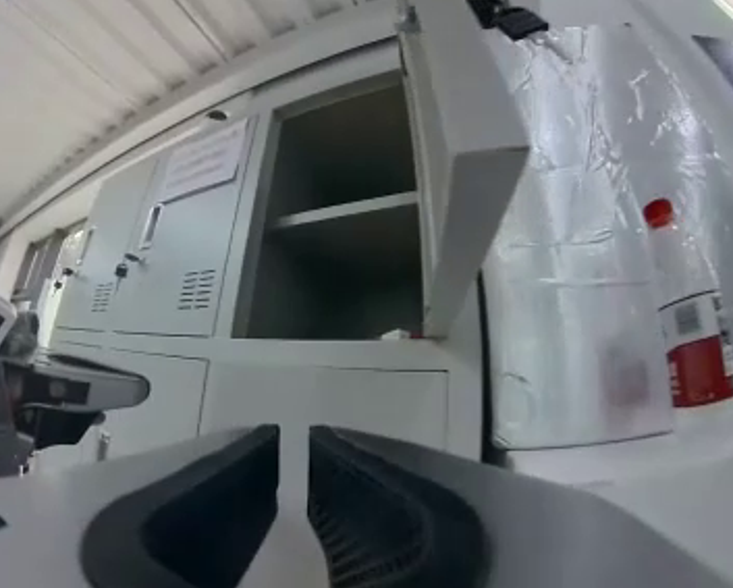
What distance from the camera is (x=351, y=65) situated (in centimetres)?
114.5

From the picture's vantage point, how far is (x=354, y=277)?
66.7cm

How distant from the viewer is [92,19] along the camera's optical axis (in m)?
0.83

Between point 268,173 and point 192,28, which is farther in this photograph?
point 192,28

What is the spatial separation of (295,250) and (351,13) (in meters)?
1.27

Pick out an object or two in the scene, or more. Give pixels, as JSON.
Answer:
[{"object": "red-labelled bottle", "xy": [694, 308]}, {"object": "door", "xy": [455, 154]}]

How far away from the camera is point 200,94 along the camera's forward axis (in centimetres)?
127.0

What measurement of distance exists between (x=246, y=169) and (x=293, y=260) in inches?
7.05

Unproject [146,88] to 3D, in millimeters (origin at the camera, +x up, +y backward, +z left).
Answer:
(1214, -1314, 1225)

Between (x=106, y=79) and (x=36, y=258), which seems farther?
(x=36, y=258)

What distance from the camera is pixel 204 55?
1.22 metres

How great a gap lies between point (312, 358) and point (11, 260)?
13.653ft

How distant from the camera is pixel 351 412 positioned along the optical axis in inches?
12.16

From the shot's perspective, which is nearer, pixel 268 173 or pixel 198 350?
pixel 198 350

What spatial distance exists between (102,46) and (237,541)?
2.10m

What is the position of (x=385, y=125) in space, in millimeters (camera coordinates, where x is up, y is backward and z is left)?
(306, -538, -43)

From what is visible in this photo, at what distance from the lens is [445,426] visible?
0.28 meters

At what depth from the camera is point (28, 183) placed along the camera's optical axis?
1.80 meters
